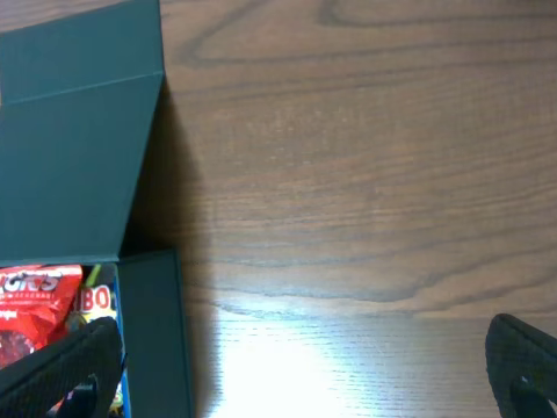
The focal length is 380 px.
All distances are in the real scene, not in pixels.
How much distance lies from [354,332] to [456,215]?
0.417 ft

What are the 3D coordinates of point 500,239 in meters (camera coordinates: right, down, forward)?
(0.170, 0.024, 0.278)

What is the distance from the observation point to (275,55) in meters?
0.328

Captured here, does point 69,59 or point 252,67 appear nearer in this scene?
point 252,67

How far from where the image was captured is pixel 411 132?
0.296 m

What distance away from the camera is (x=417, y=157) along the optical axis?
0.295 m

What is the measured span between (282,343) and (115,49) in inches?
12.74

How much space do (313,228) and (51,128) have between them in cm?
27.3

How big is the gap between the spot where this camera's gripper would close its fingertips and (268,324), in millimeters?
251

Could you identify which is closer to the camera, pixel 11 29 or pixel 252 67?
pixel 252 67

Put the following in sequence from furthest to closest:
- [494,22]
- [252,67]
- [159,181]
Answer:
[159,181] → [252,67] → [494,22]

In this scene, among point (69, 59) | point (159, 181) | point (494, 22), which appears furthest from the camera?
point (69, 59)

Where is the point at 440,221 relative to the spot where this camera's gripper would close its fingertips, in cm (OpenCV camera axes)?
(12.3, -2.5, 19.6)

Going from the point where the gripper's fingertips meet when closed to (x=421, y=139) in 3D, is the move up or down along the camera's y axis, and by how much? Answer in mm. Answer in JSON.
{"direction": "up", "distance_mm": 89}

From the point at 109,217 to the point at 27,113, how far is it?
0.626ft

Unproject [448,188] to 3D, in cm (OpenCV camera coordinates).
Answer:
(13.4, -1.6, 28.9)

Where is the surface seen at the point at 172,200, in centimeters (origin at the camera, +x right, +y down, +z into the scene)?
(-10.0, -0.8, 36.1)

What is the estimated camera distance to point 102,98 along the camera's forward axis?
37.2cm

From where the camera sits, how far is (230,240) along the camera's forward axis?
0.345 meters

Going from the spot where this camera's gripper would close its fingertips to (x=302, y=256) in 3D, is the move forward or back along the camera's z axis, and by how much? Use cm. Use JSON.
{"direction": "forward", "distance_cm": 23.0}

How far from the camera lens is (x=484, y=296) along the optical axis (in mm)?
282

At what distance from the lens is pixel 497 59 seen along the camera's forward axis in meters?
0.276

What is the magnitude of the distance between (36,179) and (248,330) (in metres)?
0.234

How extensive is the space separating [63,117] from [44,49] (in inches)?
3.48

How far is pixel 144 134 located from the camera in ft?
1.093

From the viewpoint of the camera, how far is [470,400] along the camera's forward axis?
287 millimetres
